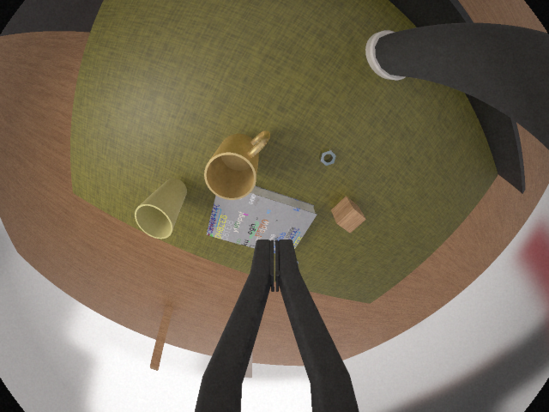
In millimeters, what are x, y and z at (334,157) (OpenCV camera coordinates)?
(107, -85, 337)

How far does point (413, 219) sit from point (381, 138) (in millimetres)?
260

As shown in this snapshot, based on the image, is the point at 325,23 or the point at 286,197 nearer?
the point at 325,23

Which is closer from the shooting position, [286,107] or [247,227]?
[286,107]

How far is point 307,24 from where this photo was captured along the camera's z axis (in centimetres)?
21.8

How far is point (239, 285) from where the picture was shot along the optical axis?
166.2cm

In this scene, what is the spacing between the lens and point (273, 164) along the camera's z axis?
35.7cm

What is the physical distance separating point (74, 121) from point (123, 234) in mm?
1371

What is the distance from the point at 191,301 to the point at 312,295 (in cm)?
127.2

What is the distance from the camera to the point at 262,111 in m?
0.302

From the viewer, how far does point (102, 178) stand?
1.155ft

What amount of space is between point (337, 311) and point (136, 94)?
2506mm

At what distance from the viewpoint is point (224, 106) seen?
294 millimetres

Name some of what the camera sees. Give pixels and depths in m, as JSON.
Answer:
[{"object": "nut", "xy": [324, 154], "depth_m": 0.333}, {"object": "block", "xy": [347, 215], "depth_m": 0.371}, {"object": "mug", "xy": [234, 169], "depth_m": 0.356}, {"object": "book", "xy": [260, 218], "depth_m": 0.387}, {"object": "cup", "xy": [165, 202], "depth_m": 0.293}]

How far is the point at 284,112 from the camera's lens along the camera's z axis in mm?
305

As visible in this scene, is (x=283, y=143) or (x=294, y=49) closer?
(x=294, y=49)

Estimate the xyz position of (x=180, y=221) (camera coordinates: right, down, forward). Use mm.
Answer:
(-216, 36, 428)

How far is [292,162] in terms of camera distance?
356mm
